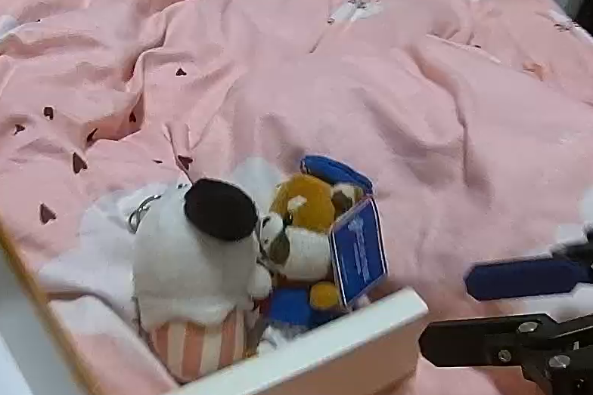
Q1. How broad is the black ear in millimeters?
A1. About 39 mm.

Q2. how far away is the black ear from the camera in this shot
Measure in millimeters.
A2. About 288 mm.

